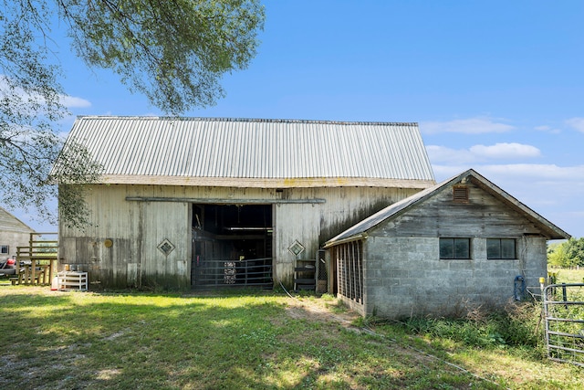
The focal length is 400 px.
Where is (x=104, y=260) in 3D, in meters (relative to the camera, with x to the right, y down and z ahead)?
(-7.98, 2.80, 17.03)

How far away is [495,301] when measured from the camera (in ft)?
37.0

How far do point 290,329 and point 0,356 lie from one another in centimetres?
612

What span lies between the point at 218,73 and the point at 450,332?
332 inches

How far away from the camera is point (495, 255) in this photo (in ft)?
38.1

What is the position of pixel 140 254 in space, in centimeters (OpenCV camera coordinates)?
(-646, 252, 1700)

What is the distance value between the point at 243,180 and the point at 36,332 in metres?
9.63

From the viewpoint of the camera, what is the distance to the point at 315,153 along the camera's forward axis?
19.4 metres

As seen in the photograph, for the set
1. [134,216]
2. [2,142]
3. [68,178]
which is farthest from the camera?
[134,216]

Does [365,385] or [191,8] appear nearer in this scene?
[365,385]

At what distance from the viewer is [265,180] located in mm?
17625

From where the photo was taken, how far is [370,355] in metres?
7.85

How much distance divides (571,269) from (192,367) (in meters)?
47.4

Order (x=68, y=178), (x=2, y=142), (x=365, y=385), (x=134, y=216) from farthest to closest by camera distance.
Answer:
(x=134, y=216) > (x=68, y=178) > (x=2, y=142) > (x=365, y=385)

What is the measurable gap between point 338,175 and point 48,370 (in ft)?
42.9

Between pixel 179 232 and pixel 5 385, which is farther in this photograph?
pixel 179 232

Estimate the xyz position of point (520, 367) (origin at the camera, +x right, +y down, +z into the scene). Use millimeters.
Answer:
(4346, 3279, 7605)

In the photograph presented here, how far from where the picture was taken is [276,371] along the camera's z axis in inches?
279

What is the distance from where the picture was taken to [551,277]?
41.3ft

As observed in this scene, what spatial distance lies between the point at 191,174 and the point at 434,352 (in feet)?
41.1

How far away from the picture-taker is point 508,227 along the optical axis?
38.4 ft

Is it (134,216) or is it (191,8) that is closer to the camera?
(191,8)

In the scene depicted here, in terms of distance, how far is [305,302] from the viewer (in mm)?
14516
